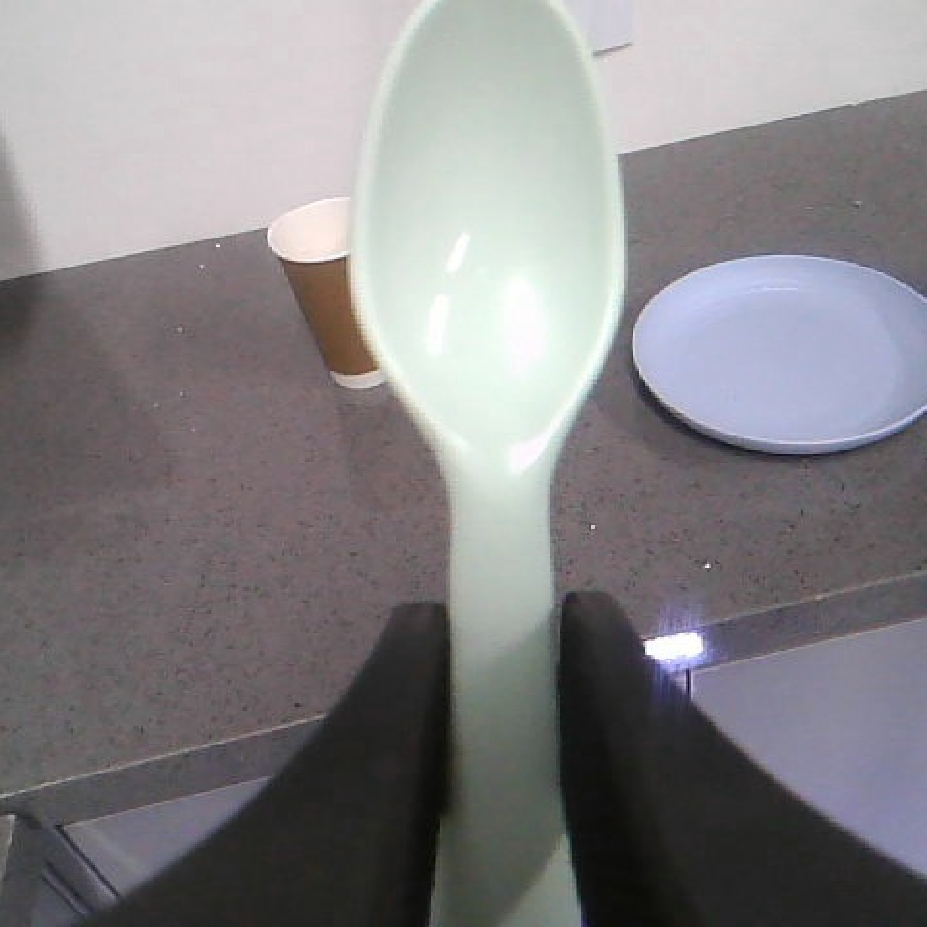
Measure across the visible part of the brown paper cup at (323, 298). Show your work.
True size ≈ 14.1 cm
Edges: (305, 205), (341, 385)
Size in the image = √((341 - 305)² + (385 - 205)²) = 184 px
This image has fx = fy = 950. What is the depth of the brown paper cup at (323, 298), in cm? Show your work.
Depth = focal length · true size / size in the image = 950 · 14.1 / 184 = 72.8 cm
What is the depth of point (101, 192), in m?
0.931
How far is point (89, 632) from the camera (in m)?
0.607
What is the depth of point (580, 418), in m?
0.699
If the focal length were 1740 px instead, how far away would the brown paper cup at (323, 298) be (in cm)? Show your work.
Depth = focal length · true size / size in the image = 1740 · 14.1 / 184 = 133.3 cm
